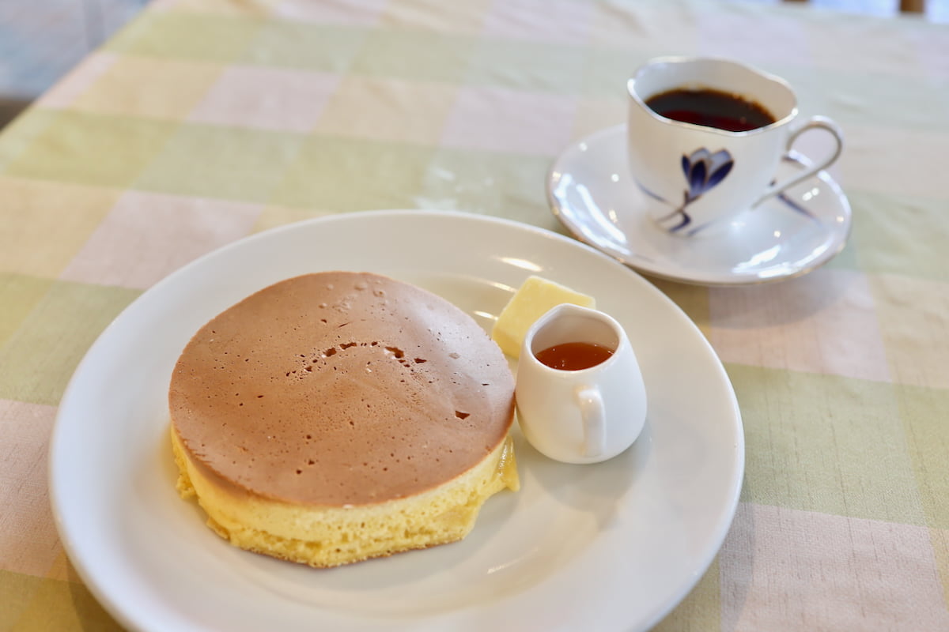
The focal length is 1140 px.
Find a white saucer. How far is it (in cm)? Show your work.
Position in the image: (694, 259)
Edges: (550, 196), (843, 247)
Apparent size = sqrt((843 - 550)^2 + (247 - 196)^2) = 297 px
Actual size ≈ 13.7 cm
Depth = focal length * actual size / apparent size = 1140 * 13.7 / 297 = 52.6 cm
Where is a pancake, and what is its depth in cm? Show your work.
Position in the image: (342, 419)
Edges: (172, 423), (511, 417)
Apparent size = sqrt((511 - 172)^2 + (423 - 417)^2) = 339 px
Actual size ≈ 12.3 cm
Depth = focal length * actual size / apparent size = 1140 * 12.3 / 339 = 41.4 cm
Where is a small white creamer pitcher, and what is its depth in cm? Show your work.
Position in the image: (580, 388)
Edges: (566, 304), (589, 461)
Apparent size = sqrt((589 - 566)^2 + (461 - 304)^2) = 159 px
Actual size ≈ 5.8 cm
Depth = focal length * actual size / apparent size = 1140 * 5.8 / 159 = 41.6 cm
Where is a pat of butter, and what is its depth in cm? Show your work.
Position in the image: (531, 311)
Edges: (492, 337), (565, 286)
Apparent size = sqrt((565 - 492)^2 + (337 - 286)^2) = 89 px
Actual size ≈ 3.6 cm
Depth = focal length * actual size / apparent size = 1140 * 3.6 / 89 = 46.1 cm
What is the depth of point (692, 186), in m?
0.506
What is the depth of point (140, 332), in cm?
45.2
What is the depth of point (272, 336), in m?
0.439
